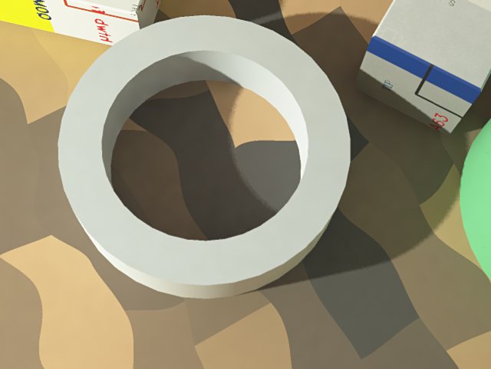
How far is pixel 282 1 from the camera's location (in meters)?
0.315

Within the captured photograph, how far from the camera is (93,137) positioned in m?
0.264

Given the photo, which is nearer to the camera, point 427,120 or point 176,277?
point 176,277

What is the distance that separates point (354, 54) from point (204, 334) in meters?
0.133

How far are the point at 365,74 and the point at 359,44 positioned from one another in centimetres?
2.7

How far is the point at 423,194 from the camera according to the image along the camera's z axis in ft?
0.941

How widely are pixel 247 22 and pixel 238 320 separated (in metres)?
0.115

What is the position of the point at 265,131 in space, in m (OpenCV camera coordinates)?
(0.008, -0.021, 0.294)

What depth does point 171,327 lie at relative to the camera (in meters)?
0.265

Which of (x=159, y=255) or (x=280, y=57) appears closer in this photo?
(x=159, y=255)

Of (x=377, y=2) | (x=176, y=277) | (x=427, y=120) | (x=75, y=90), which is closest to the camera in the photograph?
(x=176, y=277)

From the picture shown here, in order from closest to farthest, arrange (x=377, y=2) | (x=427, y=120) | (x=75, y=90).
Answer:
(x=75, y=90), (x=427, y=120), (x=377, y=2)

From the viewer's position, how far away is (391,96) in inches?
11.48

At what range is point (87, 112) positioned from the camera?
26.7 cm

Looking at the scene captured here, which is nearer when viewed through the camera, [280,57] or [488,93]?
[280,57]

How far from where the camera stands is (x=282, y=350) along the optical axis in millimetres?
264

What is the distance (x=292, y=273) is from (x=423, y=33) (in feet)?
0.332

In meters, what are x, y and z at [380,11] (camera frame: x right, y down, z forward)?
(0.059, -0.075, 0.315)

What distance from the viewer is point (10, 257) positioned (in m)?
0.272

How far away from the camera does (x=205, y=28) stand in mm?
281

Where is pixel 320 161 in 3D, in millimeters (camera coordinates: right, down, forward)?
(27, -8, 264)

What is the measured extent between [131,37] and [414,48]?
0.352 feet

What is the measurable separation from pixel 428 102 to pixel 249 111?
0.071 m
